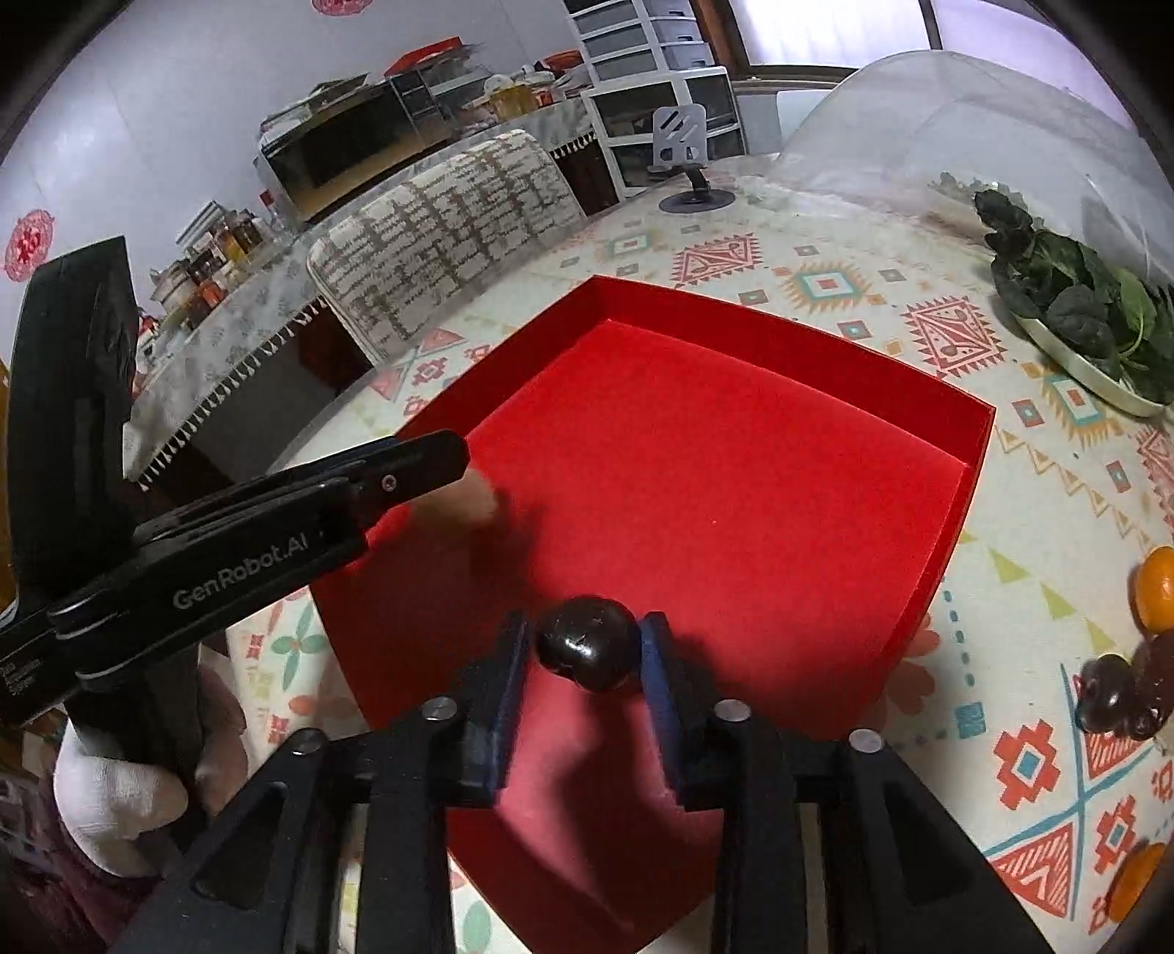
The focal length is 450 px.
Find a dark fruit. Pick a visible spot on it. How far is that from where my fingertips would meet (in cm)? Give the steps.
Where the fingertips would meet: pixel (583, 630), depth ≈ 12.9 cm
Dark fruit: pixel (588, 641), depth ≈ 10.5 cm
Forward = object depth - fingertip depth = 10.5 - 12.9 = -2.4 cm
Right of the fingertips ≈ 0.1 cm
Down from the fingertips ≈ -0.4 cm
Straight-line distance = √(forward² + right² + down²) = √((-2.4)² + 0.1² + (-0.4)²) = 2.4 cm
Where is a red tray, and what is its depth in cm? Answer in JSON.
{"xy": [760, 478], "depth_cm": 17.3}
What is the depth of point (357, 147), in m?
0.79
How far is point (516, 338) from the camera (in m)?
0.24
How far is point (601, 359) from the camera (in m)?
0.25
